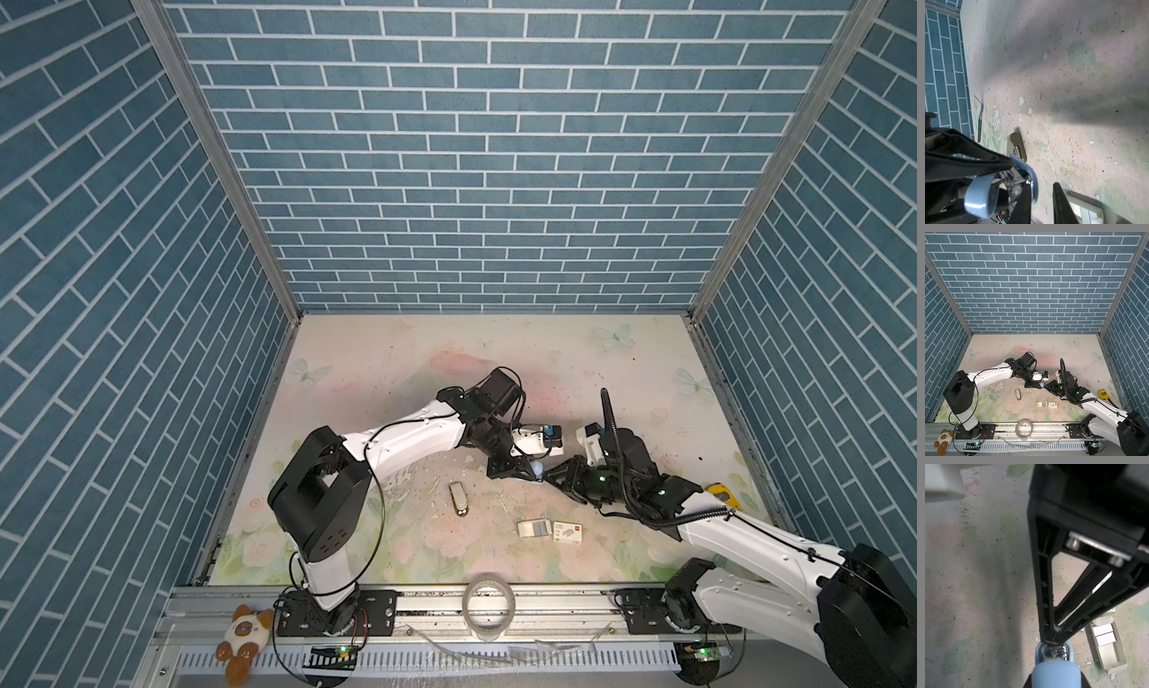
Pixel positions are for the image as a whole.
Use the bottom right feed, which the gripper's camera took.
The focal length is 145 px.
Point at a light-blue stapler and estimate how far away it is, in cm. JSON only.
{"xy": [1055, 684], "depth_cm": 7.2}
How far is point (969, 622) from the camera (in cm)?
19.0
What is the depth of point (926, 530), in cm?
21.4
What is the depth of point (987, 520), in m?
0.226
